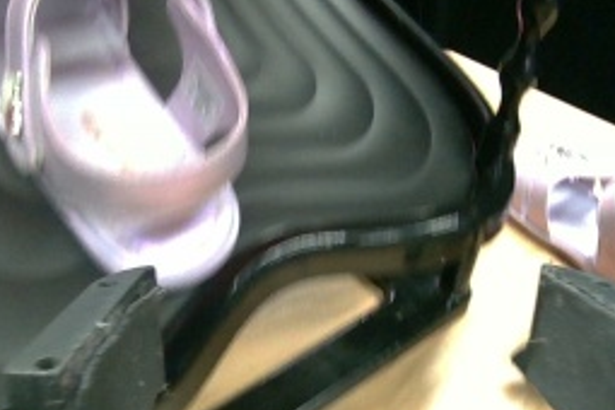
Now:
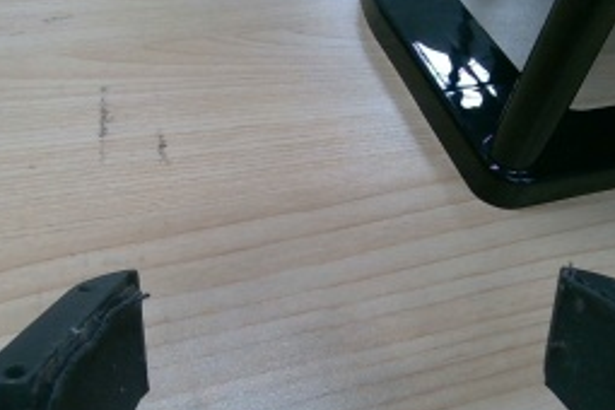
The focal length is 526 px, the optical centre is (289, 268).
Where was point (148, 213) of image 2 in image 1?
out of view
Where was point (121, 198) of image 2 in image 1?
out of view
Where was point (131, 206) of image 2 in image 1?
out of view
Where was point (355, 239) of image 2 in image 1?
out of view
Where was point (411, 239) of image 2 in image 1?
out of view
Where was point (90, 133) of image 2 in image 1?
out of view
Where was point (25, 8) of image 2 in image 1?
out of view
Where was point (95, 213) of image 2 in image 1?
out of view
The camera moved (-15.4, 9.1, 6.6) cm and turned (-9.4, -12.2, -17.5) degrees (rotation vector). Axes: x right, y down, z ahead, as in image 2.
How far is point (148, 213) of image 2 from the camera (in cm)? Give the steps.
Match in image 1: out of view, so can't triangulate
Depth ≈ 17.1 cm
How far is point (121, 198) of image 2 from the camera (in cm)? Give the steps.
Match in image 1: out of view, so can't triangulate
Depth ≈ 17.4 cm
